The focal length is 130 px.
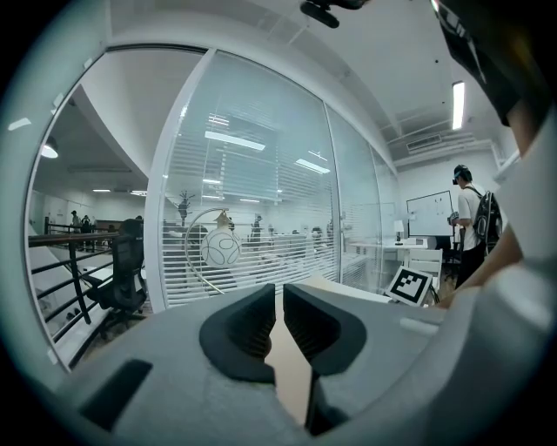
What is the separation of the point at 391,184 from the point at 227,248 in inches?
117.61

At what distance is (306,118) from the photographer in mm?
867

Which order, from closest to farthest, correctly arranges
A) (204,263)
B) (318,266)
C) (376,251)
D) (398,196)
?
(204,263) < (318,266) < (376,251) < (398,196)

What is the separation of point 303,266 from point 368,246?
3.055 ft

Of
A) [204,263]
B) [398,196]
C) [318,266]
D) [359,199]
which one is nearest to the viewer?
[204,263]

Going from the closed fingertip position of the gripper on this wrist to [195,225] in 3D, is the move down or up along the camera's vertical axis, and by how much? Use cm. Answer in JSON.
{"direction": "up", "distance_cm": 3.5}

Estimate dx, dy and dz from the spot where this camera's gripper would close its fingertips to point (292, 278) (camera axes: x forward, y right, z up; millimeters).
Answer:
(603, 70, -277)

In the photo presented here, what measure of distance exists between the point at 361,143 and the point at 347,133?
1.231 feet

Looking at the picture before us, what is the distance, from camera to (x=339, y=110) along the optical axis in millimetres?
1191

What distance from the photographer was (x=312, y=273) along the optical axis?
31.51 inches

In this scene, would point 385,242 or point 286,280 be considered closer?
point 286,280

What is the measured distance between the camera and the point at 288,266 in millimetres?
708

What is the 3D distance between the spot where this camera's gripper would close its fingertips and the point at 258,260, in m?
0.542

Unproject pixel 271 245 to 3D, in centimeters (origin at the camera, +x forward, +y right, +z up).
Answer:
(66.5, -4.2, -12.6)

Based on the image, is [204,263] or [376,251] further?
[376,251]

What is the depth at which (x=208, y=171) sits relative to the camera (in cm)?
51.9

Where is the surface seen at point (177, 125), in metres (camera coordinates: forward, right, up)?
(0.418, -0.448, 0.424)

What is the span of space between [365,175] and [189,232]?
5.625 feet

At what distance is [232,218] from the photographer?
0.576m

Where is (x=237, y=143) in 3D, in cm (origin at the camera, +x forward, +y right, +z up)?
(58.9, -21.1, 38.9)

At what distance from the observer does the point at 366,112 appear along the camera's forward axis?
188.5 centimetres

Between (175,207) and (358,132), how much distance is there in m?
2.065

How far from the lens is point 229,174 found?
57.1 cm

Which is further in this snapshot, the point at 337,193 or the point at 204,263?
the point at 337,193

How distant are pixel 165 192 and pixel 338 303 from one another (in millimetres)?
622

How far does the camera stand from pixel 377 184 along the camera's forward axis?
1.538 meters

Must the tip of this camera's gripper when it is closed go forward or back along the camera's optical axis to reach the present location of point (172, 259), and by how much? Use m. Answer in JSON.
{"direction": "forward", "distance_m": 0.316}
